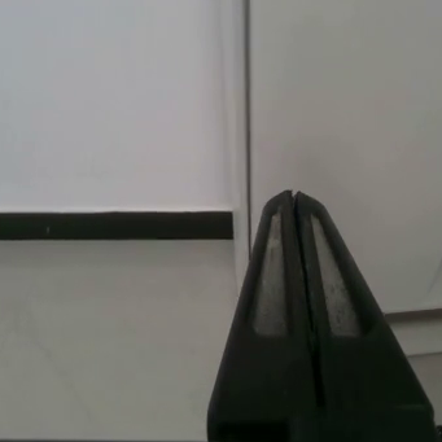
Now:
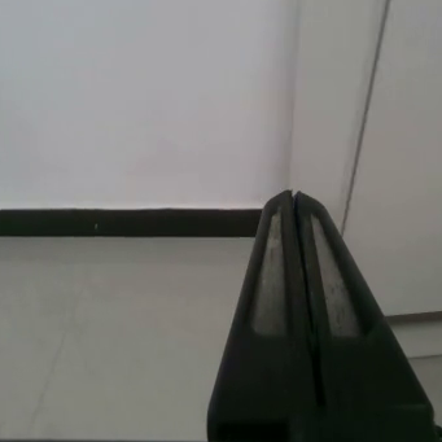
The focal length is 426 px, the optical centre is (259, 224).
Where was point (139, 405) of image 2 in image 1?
[66, 407]
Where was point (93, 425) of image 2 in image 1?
[19, 427]
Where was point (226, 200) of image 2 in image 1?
[170, 202]
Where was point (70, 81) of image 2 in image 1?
[2, 85]
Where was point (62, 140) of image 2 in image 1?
[1, 144]
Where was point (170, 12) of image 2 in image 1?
[92, 15]
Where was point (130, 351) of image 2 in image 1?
[64, 353]
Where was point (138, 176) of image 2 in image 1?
[79, 179]
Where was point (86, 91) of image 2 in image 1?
[18, 95]
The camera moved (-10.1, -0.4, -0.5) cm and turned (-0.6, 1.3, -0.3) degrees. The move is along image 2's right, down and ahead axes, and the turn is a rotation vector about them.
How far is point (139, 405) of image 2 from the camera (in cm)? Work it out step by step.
Match in image 1: (66, 407)
Lens distortion: small
Without the rotation = (66, 407) rotated by (0.6, -1.3, 0.3) degrees = (54, 403)
Parallax in x = 54 - 139 = -85 px
Pixels from centre = 54 - 259 = -205 px
Depth = (focal length · move right - pixels from centre · move ahead) / parallax = (426 · (-10.1) - (-205) · (-0.5)) / (-85) = (-4302.6 - 102.5) / (-85) = -4405.1 / (-85) = 51.8 cm
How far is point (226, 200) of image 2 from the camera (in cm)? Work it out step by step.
Match in image 1: (170, 202)
Lens distortion: small
Without the rotation = (170, 202) rotated by (0.6, -1.3, 0.3) degrees = (160, 197)
Parallax in x = 160 - 226 = -66 px
Pixels from centre = 160 - 259 = -99 px
Depth = (focal length · move right - pixels from centre · move ahead) / parallax = (426 · (-10.1) - (-99) · (-0.5)) / (-66) = (-4302.6 - 49.5) / (-66) = -4352.1 / (-66) = 65.9 cm
